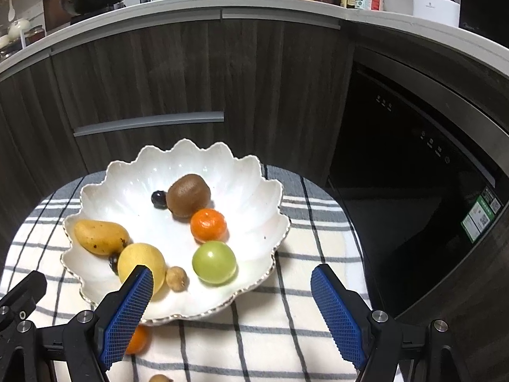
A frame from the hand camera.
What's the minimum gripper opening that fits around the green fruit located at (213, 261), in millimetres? 46 mm
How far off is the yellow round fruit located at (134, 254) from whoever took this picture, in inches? 9.4 in
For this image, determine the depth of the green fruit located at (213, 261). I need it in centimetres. 24.4 cm
